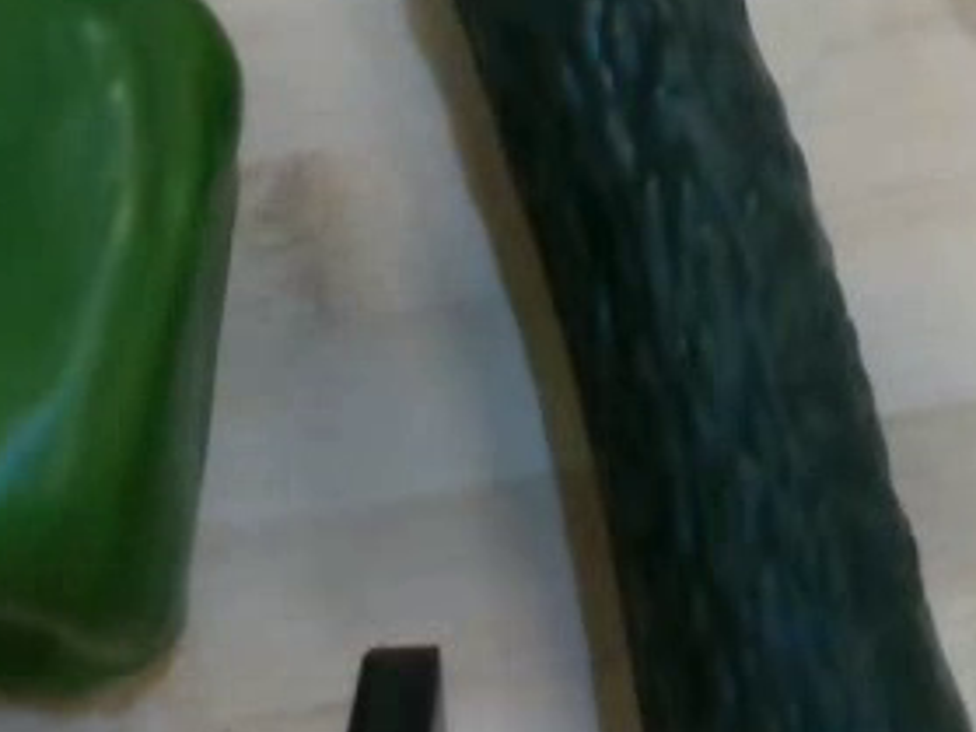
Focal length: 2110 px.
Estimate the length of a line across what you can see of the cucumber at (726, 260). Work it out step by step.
Actual size ≈ 3.2 cm
Edges: (557, 307), (820, 235)
Size in the image = √((820 - 557)² + (307 - 235)²) = 273 px
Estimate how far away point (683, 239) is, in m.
0.24
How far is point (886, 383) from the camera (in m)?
0.28
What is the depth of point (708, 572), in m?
0.23
